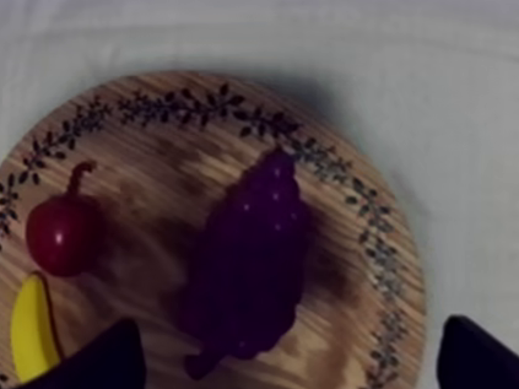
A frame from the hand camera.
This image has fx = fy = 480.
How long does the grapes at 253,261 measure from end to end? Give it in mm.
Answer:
127 mm.
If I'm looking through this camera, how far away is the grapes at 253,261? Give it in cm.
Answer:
23.9 cm.
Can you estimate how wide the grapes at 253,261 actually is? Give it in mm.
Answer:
62 mm.
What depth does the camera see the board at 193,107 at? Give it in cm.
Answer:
26.6 cm.
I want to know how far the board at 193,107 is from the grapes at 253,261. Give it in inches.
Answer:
3.9 in.
